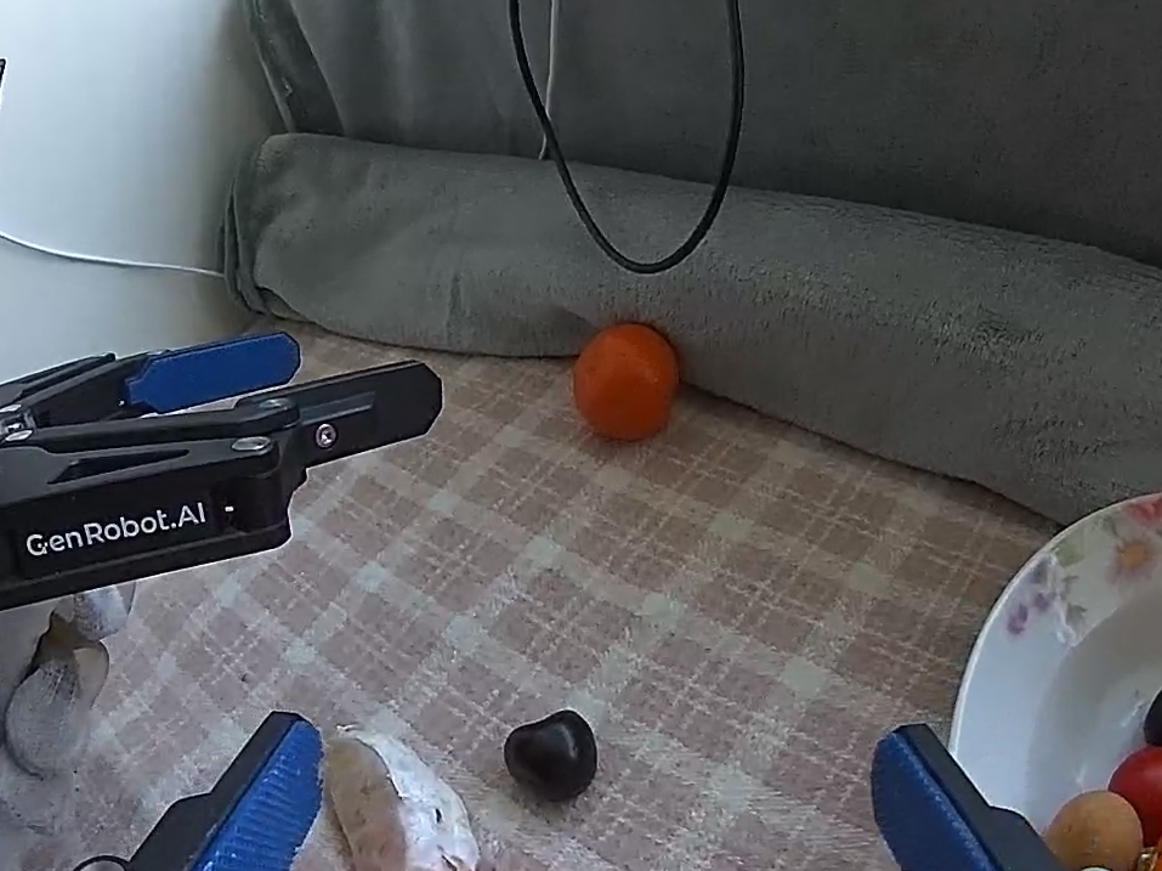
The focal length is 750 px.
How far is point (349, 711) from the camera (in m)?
0.228
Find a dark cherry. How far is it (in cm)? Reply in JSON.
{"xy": [548, 756], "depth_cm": 18.8}
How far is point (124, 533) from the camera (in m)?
0.113
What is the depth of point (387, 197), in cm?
33.8
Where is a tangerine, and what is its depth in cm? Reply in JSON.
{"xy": [622, 378], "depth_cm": 25.6}
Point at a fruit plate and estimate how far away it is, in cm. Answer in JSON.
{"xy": [1141, 597], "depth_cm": 16.9}
